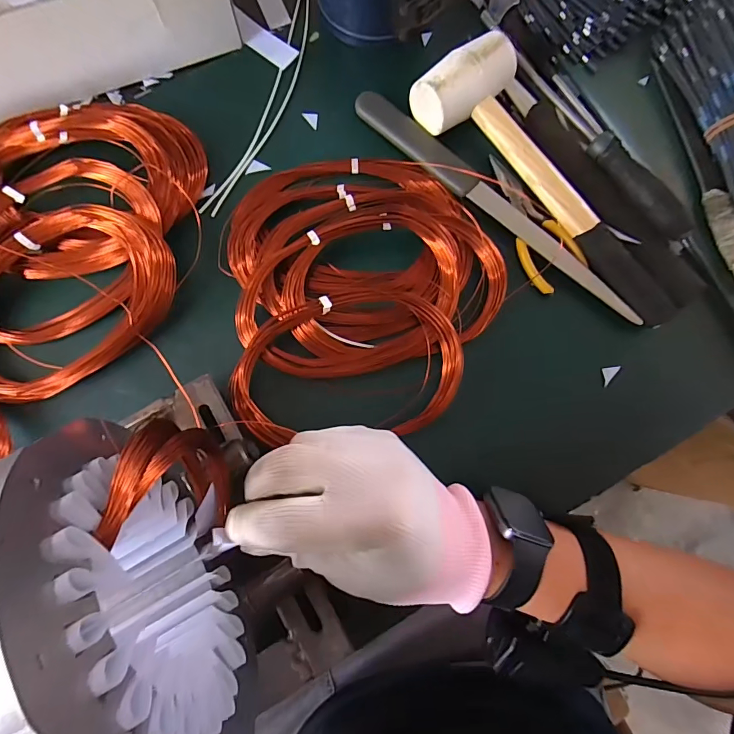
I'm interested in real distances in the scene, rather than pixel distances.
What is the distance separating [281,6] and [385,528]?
43.9 cm

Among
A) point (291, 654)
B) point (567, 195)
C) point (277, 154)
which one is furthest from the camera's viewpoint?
point (277, 154)

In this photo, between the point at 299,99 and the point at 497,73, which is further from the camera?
the point at 299,99

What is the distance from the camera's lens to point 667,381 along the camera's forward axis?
0.305 meters

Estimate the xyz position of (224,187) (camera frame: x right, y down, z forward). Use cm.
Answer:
(-11.5, -14.5, 33.5)

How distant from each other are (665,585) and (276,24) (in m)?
0.525

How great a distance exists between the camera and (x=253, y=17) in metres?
0.365

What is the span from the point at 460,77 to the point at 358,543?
32.3 centimetres

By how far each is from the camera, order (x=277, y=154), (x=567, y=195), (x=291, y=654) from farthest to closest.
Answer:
(x=277, y=154), (x=567, y=195), (x=291, y=654)

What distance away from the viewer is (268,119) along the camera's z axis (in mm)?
347

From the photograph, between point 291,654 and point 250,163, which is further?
point 250,163

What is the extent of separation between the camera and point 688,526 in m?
1.065

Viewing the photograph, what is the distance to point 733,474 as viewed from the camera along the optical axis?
0.731 metres

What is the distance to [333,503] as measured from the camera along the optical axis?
7.48 inches

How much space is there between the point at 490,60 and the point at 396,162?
0.317ft

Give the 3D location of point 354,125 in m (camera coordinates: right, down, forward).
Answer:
(-0.010, -0.201, 0.345)

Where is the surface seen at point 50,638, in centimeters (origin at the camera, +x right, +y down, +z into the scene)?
(-8.6, 7.4, 11.3)

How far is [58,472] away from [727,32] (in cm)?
52.5

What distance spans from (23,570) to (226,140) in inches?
13.10

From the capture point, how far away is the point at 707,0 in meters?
0.334

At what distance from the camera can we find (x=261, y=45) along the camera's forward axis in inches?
14.16

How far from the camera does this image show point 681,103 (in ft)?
1.127
